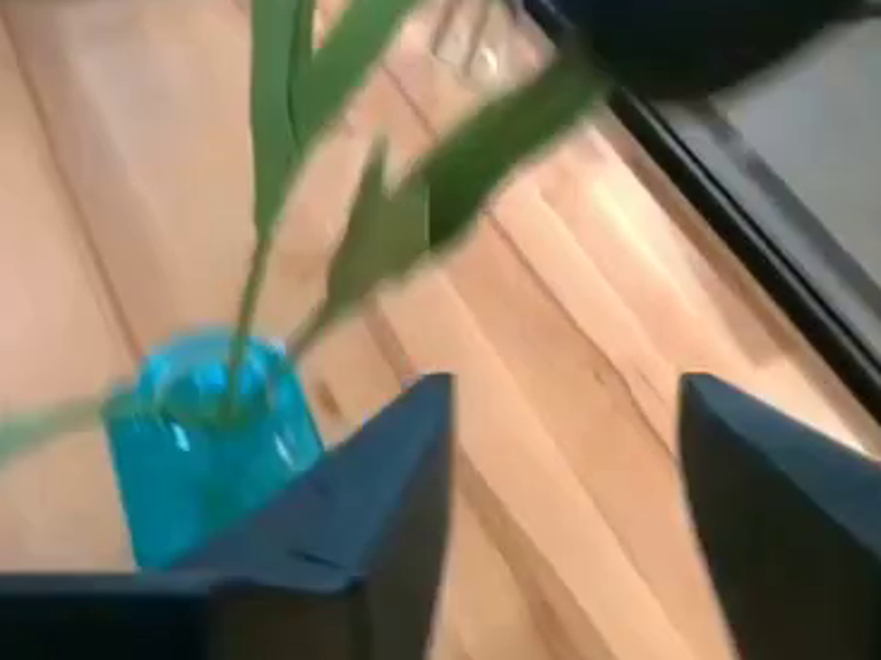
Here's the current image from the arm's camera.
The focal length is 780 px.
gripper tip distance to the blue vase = 0.181 meters
